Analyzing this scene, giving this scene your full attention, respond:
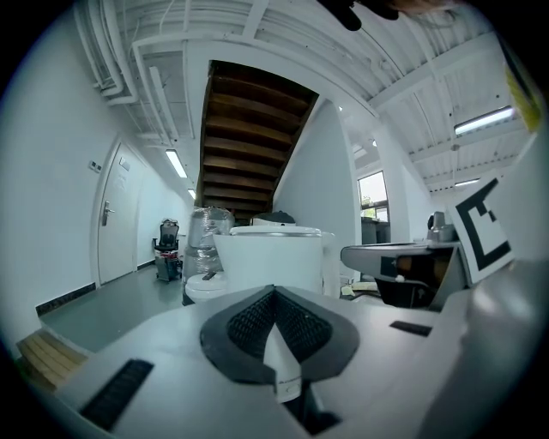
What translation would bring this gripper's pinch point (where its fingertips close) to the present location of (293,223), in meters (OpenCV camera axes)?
(0.249, -0.011, 1.564)

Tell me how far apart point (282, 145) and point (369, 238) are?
1735 millimetres

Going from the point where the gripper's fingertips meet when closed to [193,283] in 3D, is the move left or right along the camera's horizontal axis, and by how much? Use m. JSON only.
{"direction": "left", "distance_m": 0.645}

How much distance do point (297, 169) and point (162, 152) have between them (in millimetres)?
2987

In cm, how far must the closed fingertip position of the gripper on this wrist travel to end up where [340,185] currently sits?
129.6

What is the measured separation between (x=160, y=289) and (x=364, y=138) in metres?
4.264

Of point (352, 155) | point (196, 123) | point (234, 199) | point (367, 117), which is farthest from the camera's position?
point (234, 199)

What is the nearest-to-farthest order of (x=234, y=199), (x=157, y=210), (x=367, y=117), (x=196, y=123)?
(x=367, y=117)
(x=196, y=123)
(x=234, y=199)
(x=157, y=210)

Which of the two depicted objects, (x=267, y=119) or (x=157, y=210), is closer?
(x=267, y=119)

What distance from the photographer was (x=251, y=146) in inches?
67.39

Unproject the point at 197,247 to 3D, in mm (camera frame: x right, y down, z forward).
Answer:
(-800, 286, 1225)

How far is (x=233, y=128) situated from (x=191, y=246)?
1.504m

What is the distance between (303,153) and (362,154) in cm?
179.2

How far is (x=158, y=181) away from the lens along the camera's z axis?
8.539 feet

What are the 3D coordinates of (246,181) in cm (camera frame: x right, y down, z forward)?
(-47.1, -66.5, 213.1)

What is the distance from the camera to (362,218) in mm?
1258

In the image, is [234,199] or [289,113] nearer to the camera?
[289,113]

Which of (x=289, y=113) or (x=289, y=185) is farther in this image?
(x=289, y=185)

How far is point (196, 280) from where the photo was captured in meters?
0.905

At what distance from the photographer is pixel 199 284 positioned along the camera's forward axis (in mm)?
856

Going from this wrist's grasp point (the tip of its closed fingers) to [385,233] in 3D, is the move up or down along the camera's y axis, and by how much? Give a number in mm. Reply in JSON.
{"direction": "down", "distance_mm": 137}

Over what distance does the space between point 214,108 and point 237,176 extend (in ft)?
3.539

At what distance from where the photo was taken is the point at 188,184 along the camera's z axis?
4044 millimetres

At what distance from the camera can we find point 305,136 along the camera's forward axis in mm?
1715

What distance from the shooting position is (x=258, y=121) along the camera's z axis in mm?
1467

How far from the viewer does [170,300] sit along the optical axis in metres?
1.218

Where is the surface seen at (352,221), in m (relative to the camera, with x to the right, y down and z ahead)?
(0.682, 0.013, 1.031)
